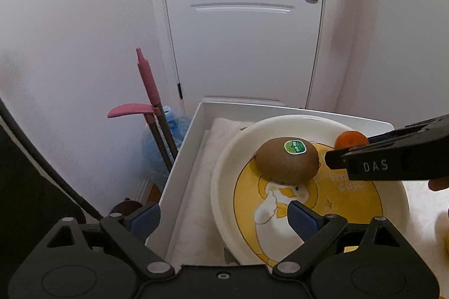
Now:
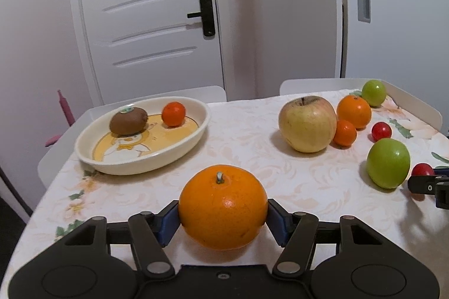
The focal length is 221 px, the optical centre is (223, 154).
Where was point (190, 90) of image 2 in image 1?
[361, 120]
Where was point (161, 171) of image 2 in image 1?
hidden
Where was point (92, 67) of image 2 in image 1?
[164, 6]
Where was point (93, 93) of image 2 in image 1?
[162, 34]
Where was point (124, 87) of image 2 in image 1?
[201, 33]
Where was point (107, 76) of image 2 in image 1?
[182, 18]
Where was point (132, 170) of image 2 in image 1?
hidden
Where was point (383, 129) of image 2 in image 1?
out of view
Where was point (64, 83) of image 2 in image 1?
[129, 21]
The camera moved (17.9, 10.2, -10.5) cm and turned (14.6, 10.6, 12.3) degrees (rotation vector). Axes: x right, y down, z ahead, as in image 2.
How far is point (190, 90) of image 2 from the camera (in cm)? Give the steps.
Match in image 1: (361, 120)
Lens distortion: too large to triangulate
Depth by eye ~ 37.4 cm
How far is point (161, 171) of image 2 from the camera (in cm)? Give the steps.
Match in image 1: hidden, so can't triangulate
Depth by eye ~ 24.4 cm
